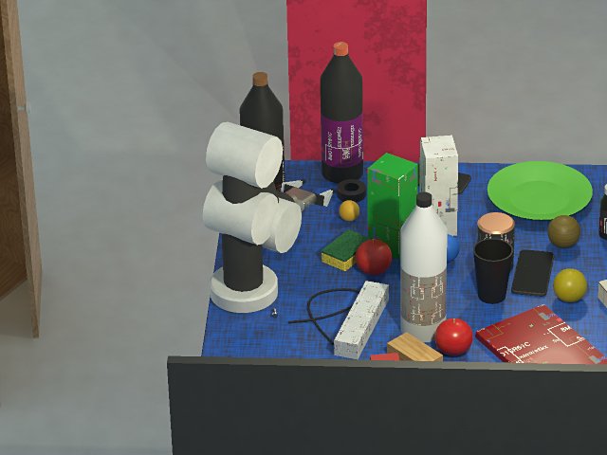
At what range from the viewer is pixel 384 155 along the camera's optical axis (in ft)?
17.582

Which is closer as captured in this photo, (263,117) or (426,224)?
(426,224)

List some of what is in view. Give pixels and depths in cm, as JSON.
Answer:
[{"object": "sponge", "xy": [343, 250], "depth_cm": 537.9}, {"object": "book", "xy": [538, 340], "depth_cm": 514.6}]

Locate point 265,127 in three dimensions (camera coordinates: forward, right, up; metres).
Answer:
(5.417, -0.078, 0.202)

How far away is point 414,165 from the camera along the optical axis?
17.483 ft

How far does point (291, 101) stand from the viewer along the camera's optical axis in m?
6.896

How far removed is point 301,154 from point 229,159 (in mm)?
1886

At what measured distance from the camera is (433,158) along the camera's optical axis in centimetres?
535.1

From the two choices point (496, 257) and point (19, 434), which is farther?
point (19, 434)

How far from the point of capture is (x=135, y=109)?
7.276m

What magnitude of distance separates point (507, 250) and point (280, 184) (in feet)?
1.764

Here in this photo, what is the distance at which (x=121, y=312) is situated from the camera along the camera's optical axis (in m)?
6.519

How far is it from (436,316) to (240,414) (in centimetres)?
59.7

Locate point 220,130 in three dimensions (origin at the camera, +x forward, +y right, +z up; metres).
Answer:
(5.129, -0.159, 0.186)

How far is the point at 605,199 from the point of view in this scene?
17.707 ft

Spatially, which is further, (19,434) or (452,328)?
(19,434)

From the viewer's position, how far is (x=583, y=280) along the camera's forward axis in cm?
524.0

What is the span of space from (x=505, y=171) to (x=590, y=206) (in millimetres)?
200
